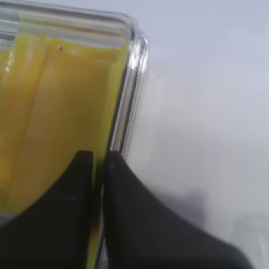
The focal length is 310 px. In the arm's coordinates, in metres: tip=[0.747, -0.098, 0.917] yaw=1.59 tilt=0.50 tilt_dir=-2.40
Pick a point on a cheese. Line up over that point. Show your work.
Cheese: pixel (53, 121)
Spot straight below the gripper: (139, 165)
Error right in the image: about -0.035 m
Error up in the image: about 0.027 m
Image right, in the arm's axes = (cos(yaw), sin(yaw)) = (cos(1.59), sin(1.59)) = (-0.019, 1.000)
Image up, in the arm's axes = (-sin(yaw), cos(yaw)) = (-1.000, -0.019)
Move = error right * image right + error up * image up = -0.035 * (-0.019, 1.000) + 0.027 * (-1.000, -0.019) = (-0.026, -0.036) m
Target = tip + move = (0.747, -0.098) + (-0.026, -0.036) = (0.721, -0.134) m
Length of the move = sqrt((-0.026)^2 + (-0.036)^2) = 0.044 m
Lined up to begin with (within 0.02 m)? 0.044 >= 0.02, so no
